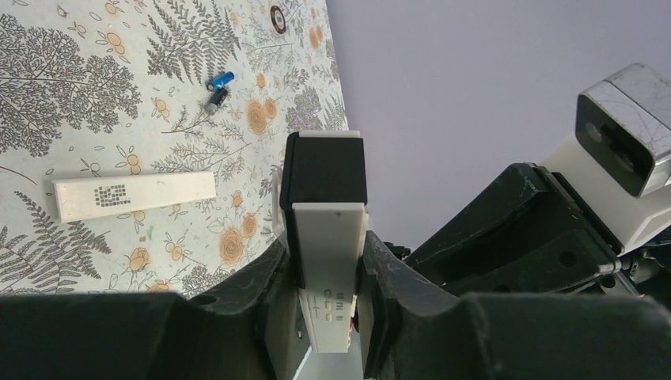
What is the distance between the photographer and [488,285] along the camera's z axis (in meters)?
0.17

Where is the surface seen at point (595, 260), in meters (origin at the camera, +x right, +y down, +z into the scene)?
(0.110, 0.029, 0.143)

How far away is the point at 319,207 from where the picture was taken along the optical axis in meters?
0.09

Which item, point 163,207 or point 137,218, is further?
point 163,207

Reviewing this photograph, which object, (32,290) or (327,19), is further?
(327,19)

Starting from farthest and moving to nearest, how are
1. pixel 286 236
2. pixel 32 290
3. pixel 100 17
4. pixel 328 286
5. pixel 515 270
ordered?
pixel 100 17 → pixel 32 290 → pixel 515 270 → pixel 328 286 → pixel 286 236

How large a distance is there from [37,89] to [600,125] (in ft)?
1.03

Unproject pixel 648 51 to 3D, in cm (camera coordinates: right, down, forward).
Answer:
(55.0, -25.2, 59.6)

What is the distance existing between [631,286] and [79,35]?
1.200ft

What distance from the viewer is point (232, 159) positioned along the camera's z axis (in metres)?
0.40

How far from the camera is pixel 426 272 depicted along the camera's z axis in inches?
7.59

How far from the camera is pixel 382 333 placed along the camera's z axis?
6.9 cm

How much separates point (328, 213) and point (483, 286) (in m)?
0.12

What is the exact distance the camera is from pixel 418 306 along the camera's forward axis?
0.218ft

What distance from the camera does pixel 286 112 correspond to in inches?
20.69

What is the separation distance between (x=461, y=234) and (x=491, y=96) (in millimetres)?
620

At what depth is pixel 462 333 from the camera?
1.42 inches

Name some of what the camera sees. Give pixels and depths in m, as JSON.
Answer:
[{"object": "remote control", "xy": [324, 169], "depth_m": 0.094}]
